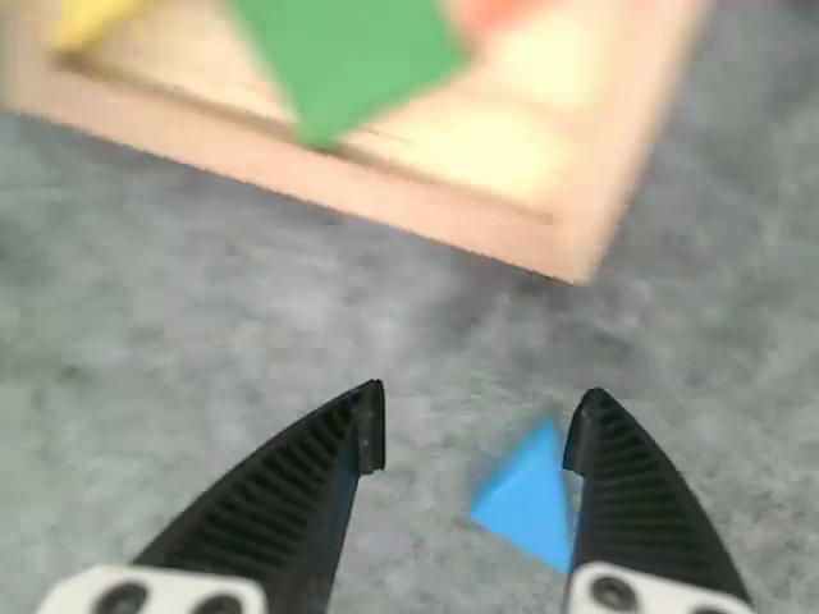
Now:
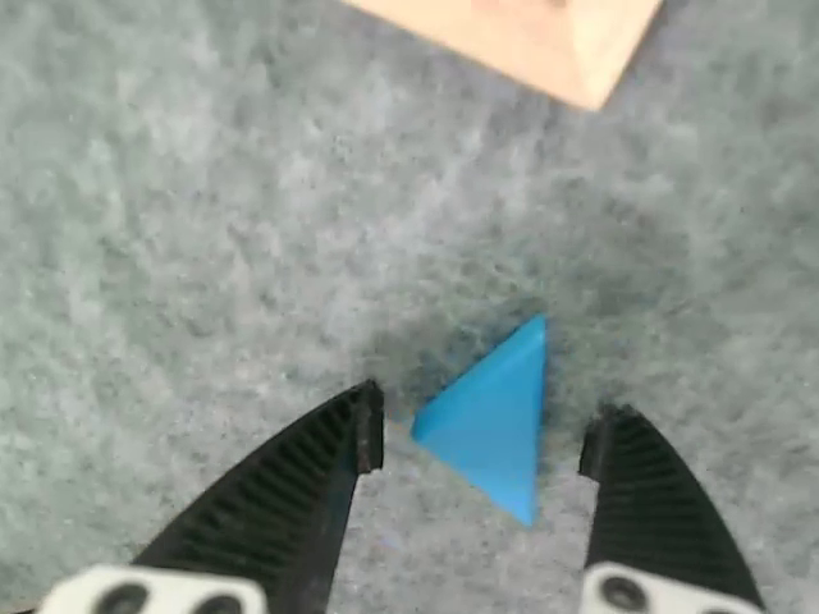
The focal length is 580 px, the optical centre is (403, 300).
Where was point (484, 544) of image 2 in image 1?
[534, 596]
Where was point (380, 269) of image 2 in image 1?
[444, 387]
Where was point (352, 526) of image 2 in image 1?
[427, 590]
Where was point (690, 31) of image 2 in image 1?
[638, 227]
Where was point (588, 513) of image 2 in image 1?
hidden
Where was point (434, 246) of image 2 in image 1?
[482, 369]
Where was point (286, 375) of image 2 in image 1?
hidden
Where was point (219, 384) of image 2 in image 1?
hidden
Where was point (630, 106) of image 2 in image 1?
[605, 273]
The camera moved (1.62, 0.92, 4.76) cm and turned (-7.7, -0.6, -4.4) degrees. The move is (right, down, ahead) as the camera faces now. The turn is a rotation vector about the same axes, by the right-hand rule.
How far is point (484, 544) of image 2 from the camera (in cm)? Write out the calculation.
Match in image 1: (534, 596)
Lens distortion: small
Without the rotation = (534, 596) rotated by (7.7, 0.6, 4.4) degrees = (514, 513)
Shift in y = 513 - 544 = -31 px
Pixels from centre = 513 - 300 = 213 px
Depth = (focal length · move down - pixels from centre · move ahead) / shift = (580 · 0.92 - 213 · 4.76) / (-31) = (533.6 - 1013.88) / (-31) = -480.28 / (-31) = 15.5 cm
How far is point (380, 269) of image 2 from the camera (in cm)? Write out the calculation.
Match in image 1: (444, 387)
Lens distortion: small
Without the rotation = (444, 387) rotated by (7.7, 0.6, 4.4) degrees = (446, 312)
Shift in x = 446 - 380 = 66 px
Pixels from centre = 446 - 403 = 43 px
Depth = (focal length · move right - pixels from centre · move ahead) / shift = (580 · 1.62 - 43 · 4.76) / 66 = (939.6 - 204.68) / 66 = 734.92 / 66 = 11.1 cm
